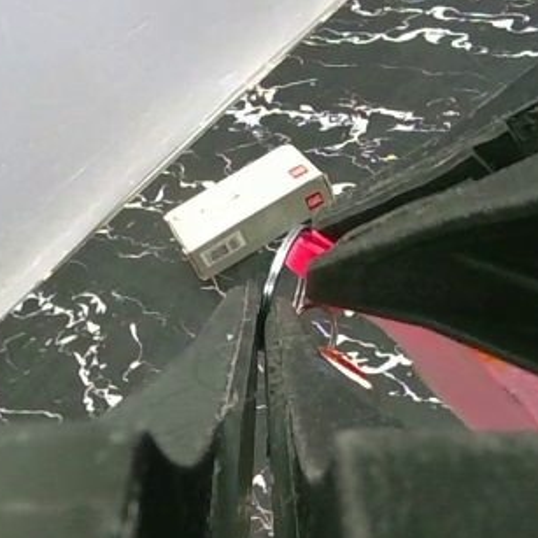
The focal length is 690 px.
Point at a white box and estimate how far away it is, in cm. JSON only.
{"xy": [249, 209], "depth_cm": 48.6}
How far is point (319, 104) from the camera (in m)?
0.622
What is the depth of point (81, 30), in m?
0.581
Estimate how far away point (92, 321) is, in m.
0.507
